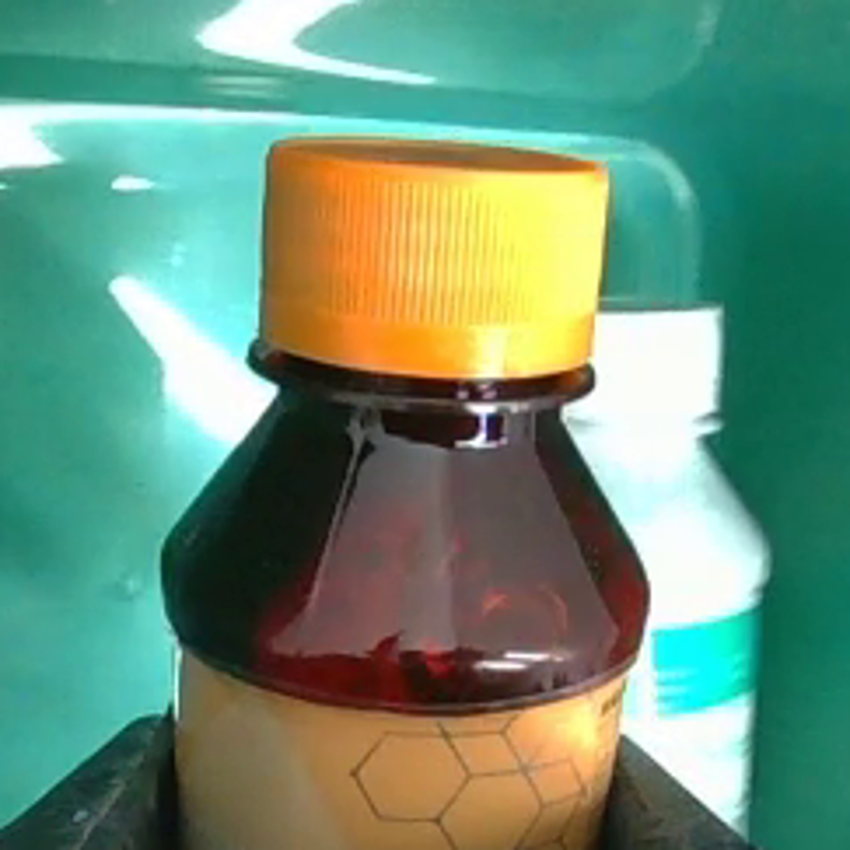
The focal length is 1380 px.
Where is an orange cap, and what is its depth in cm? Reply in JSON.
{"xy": [414, 257], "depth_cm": 10.5}
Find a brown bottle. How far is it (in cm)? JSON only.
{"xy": [400, 578], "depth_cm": 11.1}
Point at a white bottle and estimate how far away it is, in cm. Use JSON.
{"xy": [648, 421], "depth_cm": 20.3}
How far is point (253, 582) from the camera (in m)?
0.11
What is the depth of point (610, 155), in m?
0.23
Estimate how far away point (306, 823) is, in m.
0.12
